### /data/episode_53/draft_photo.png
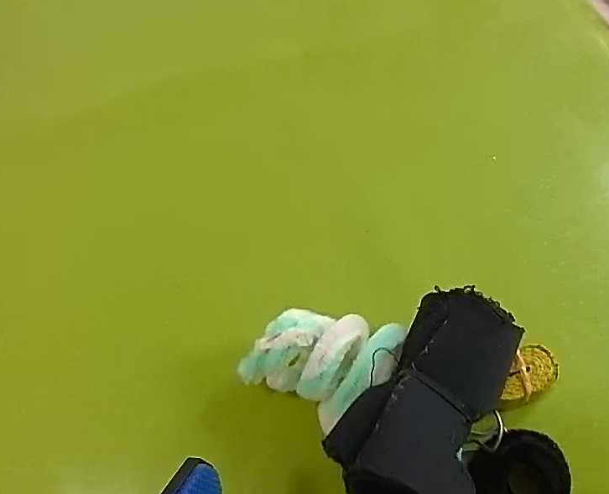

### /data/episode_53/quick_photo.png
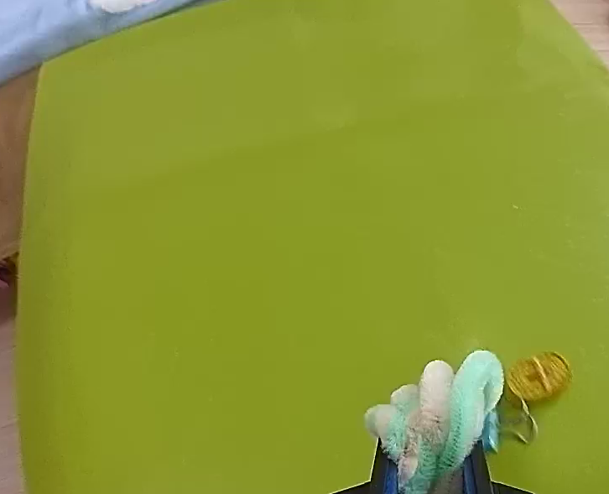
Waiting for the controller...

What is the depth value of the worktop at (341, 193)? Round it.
That's 29 cm.
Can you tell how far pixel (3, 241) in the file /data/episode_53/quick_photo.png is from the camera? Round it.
That's 62 cm.
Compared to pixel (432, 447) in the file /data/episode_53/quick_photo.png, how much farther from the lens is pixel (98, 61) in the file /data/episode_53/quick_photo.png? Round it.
Around 33 cm, I think.
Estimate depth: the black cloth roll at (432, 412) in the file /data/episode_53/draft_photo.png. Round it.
I'd estimate 13 cm.
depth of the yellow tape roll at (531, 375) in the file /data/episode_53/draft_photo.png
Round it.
About 16 cm from the camera.
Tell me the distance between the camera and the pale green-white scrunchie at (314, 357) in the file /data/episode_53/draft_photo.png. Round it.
15 cm, roughly.
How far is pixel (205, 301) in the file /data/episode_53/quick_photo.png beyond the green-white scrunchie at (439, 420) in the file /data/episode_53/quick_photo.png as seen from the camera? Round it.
That's about 16 cm.
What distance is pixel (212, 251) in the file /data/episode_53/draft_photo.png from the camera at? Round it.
21 cm, roughly.
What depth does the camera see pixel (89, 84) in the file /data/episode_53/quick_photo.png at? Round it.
Depth: 41 cm.
